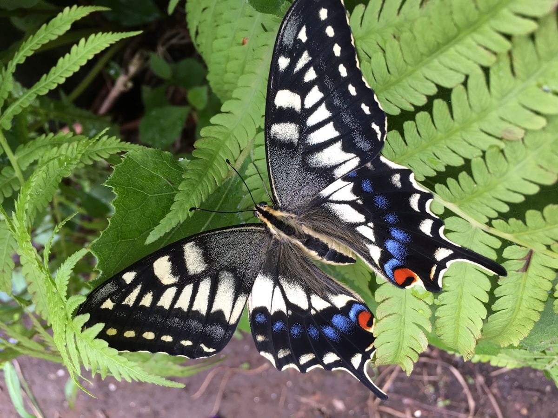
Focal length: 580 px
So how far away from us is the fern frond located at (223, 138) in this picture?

~0.149 metres

